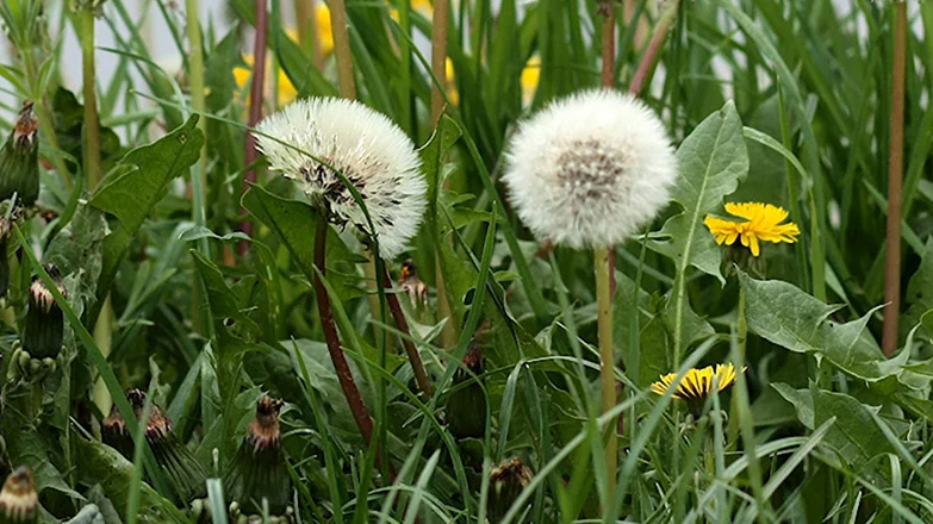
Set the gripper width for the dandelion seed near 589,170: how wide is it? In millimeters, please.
41 mm

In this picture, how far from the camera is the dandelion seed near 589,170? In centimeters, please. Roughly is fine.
56 cm

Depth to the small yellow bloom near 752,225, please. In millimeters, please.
689 mm

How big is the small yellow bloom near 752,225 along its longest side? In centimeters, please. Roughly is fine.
3 cm

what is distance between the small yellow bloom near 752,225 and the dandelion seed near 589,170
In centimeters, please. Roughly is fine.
15 cm

